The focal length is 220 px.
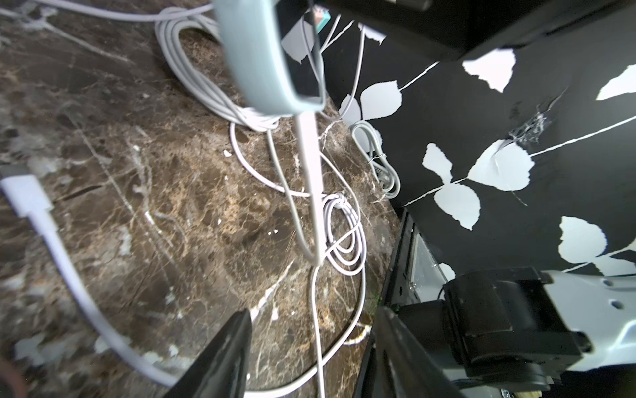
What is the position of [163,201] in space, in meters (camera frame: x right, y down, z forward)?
(-0.098, 0.005, 0.146)

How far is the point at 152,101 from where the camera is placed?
168mm

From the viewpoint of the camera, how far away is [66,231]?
0.108 metres

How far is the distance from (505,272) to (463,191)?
1.101 feet

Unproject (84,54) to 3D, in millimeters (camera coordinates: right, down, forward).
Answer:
(-150, -85, 146)

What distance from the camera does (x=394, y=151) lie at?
52.3 cm

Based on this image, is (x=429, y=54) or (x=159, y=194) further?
(x=159, y=194)

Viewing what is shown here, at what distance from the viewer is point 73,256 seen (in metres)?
0.106

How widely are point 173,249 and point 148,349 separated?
4.9cm

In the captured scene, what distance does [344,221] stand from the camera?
0.303 metres

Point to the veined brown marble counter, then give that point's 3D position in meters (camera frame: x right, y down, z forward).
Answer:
(155, 214), at (-0.098, 0.012, 0.140)

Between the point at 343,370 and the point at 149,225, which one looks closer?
the point at 149,225

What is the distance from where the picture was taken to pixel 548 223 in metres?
0.436

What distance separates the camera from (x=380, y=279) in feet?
1.042

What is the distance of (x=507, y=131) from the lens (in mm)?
422

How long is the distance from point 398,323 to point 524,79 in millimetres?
514

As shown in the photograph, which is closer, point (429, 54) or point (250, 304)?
point (429, 54)

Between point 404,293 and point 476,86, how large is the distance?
1.253 feet
